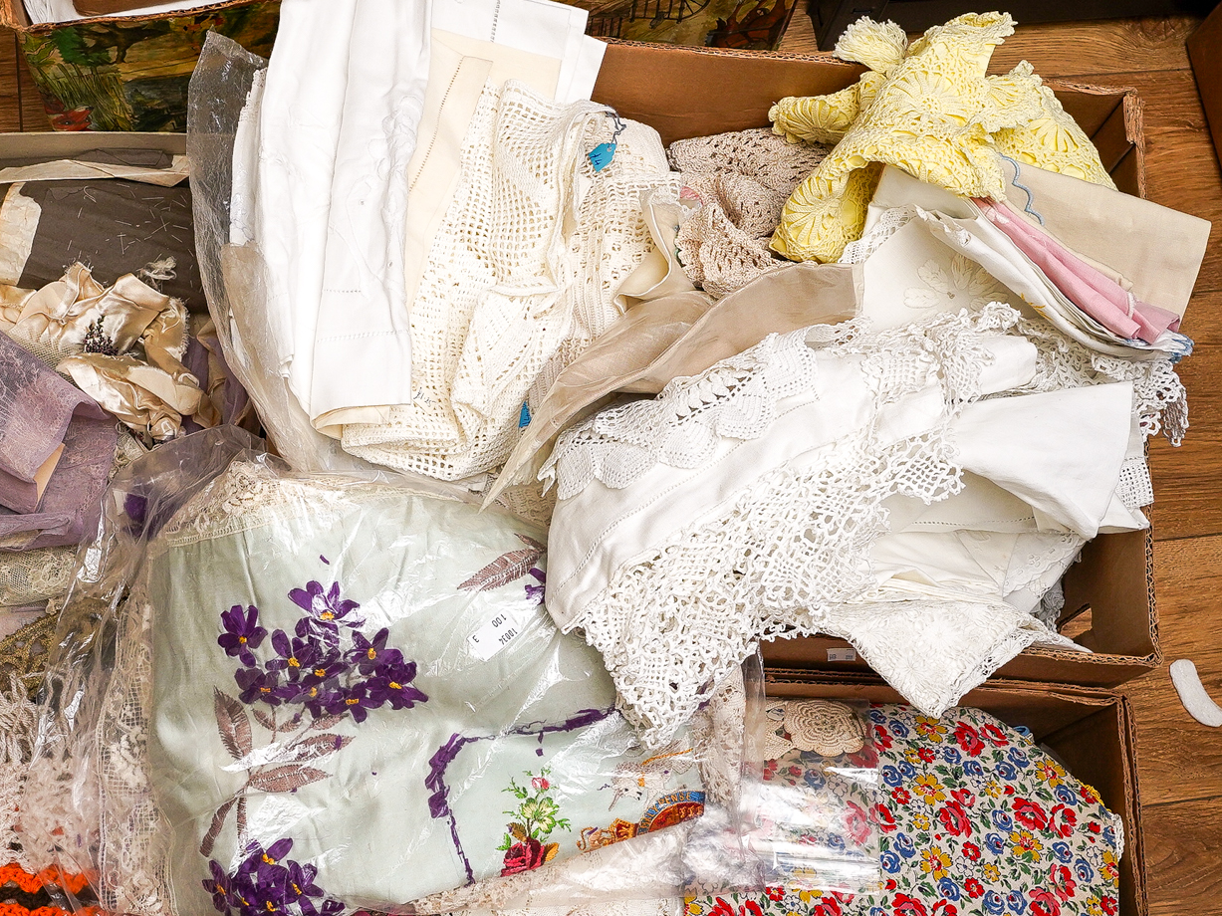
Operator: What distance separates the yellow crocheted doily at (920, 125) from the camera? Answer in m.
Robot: Depth: 0.926 meters.
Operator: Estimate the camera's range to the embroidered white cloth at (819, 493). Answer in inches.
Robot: Estimated at 33.4 inches.
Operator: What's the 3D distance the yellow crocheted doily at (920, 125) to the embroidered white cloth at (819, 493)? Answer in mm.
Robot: About 266 millimeters apart.
